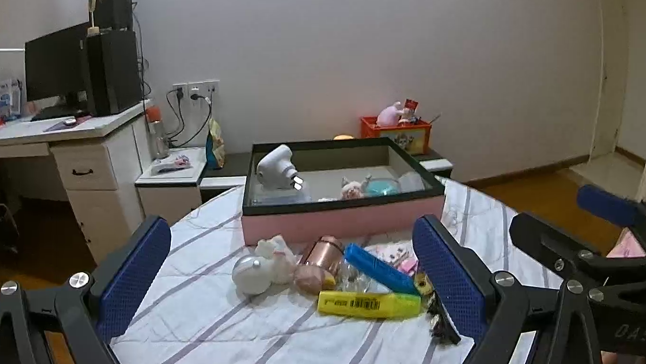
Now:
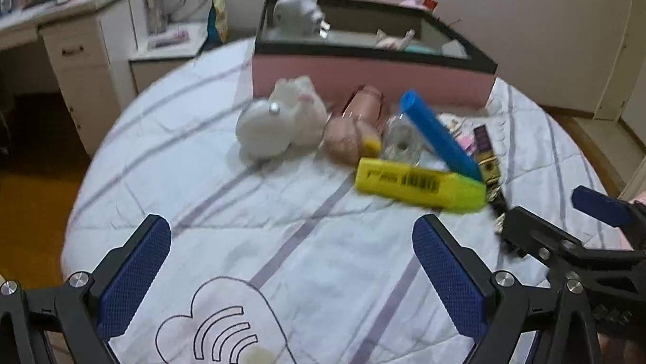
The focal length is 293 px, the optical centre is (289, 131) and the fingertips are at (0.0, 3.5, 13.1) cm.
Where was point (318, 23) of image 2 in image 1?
[292, 178]
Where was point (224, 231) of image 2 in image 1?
[228, 343]
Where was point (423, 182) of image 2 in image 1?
[366, 303]
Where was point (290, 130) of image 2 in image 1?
[269, 275]
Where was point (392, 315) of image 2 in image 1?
out of view
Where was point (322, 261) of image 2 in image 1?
[292, 360]
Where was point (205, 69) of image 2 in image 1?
[206, 218]
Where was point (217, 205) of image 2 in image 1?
[222, 327]
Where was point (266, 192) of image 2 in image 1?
[254, 318]
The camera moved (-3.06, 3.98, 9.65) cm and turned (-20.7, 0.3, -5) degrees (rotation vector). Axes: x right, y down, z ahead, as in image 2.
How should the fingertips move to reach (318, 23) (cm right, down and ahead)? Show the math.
In image 1: (292, 178)
Lens distortion: too large to triangulate
Estimated depth ≈ 32.5 cm
Right of the camera ≈ 3.4 cm
Down from the camera ≈ -12.6 cm
From the fingertips = (right, down, depth) - fingertips = (3.4, -12.6, 32.5) - (0.0, 3.5, 13.1) = (3.4, -16.1, 19.4) cm
If I closed now, would that point be between the fingertips? no
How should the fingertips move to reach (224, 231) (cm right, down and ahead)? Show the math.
In image 1: (228, 343)
Lens distortion: too large to triangulate
Estimated depth ≈ 16.5 cm
Right of the camera ≈ -3.9 cm
Down from the camera ≈ 6.0 cm
From the fingertips = (right, down, depth) - fingertips = (-3.9, 6.0, 16.5) - (0.0, 3.5, 13.1) = (-3.9, 2.5, 3.4) cm
If I closed now, would that point be between the fingertips? no
